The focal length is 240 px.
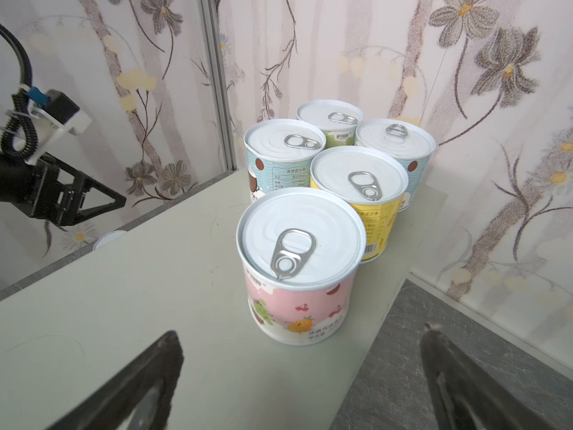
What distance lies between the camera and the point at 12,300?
0.595ft

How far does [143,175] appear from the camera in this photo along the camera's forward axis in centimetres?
74.3

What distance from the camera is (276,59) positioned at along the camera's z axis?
612 millimetres

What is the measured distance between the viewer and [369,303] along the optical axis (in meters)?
0.177

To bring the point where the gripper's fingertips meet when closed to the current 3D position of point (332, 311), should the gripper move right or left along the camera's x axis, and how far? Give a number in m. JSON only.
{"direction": "right", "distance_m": 0.022}

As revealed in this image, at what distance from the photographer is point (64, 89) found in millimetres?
539

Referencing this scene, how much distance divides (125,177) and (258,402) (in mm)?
746

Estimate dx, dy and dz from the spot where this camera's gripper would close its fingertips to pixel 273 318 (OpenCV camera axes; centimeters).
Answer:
(-1.2, 0.9, 4.8)

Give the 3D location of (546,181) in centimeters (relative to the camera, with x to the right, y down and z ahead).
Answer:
(43.5, -5.3, 37.8)

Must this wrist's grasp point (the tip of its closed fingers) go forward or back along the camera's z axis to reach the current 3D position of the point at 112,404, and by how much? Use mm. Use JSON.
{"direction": "back", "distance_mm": 29}

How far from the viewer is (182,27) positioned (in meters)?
0.641

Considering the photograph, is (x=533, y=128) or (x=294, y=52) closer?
(x=533, y=128)

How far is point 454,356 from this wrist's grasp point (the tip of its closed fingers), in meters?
0.053

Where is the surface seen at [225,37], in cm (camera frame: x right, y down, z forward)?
(-17.2, -47.0, 68.3)

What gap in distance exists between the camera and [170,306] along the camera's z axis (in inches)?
7.04

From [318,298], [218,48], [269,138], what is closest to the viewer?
[318,298]

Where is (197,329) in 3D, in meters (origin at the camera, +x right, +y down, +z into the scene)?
(-0.058, 0.071, 0.167)

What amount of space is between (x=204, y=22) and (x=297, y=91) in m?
0.319

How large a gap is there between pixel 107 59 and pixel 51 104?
0.331 meters

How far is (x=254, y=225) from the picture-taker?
0.489 ft

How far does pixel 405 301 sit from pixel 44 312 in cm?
59.7

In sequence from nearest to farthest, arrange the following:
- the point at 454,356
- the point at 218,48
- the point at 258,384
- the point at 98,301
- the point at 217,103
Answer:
the point at 454,356 < the point at 258,384 < the point at 98,301 < the point at 218,48 < the point at 217,103

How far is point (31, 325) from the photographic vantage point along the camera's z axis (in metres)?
0.170

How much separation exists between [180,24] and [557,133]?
2.710ft

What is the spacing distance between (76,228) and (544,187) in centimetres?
103.1

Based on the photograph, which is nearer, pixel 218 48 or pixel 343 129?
pixel 343 129

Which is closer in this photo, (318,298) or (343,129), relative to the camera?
(318,298)
